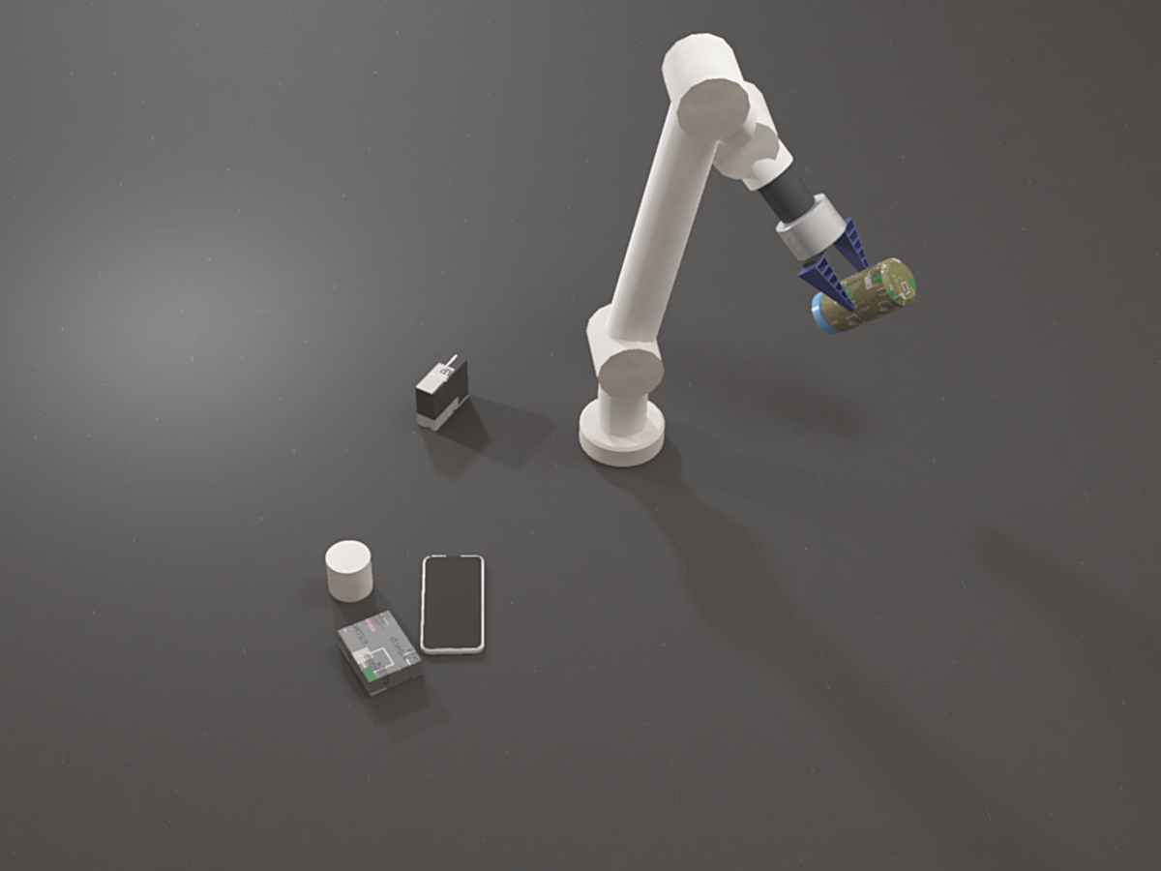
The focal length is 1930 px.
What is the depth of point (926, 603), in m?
2.361
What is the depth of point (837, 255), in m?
2.861
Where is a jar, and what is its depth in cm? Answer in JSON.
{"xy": [867, 297], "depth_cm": 241.3}
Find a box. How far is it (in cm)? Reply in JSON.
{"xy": [379, 652], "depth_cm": 225.7}
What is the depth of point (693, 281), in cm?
281.3
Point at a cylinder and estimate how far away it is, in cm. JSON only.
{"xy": [349, 571], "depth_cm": 231.5}
